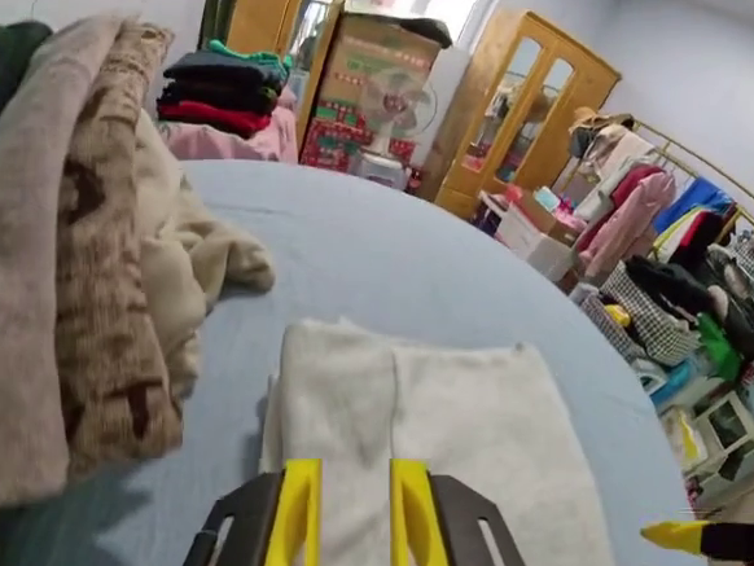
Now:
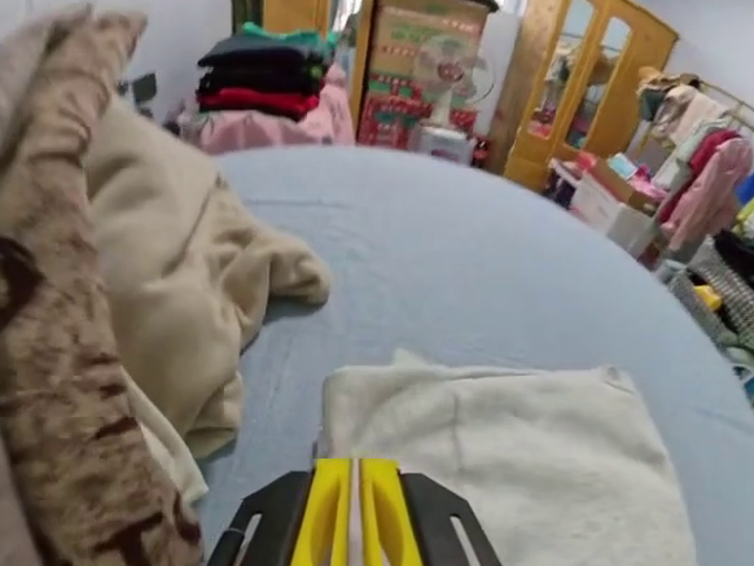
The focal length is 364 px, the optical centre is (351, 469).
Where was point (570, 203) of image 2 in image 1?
[495, 232]
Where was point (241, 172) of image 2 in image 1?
[198, 178]
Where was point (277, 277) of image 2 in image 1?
[233, 262]
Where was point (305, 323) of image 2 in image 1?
[253, 303]
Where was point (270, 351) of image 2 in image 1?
[223, 322]
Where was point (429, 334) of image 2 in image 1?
[361, 319]
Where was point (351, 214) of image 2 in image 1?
[296, 221]
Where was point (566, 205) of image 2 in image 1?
[491, 233]
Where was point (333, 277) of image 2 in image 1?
[278, 270]
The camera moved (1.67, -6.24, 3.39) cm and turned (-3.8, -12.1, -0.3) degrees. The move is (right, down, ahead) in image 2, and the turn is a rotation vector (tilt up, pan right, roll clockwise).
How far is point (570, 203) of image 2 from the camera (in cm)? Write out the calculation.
Same point in image 1: (495, 232)
Lens distortion: too large to triangulate
Depth ~ 172.6 cm
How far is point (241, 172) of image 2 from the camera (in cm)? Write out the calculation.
Same point in image 1: (198, 178)
Lens distortion: too large to triangulate
Depth ~ 47.9 cm
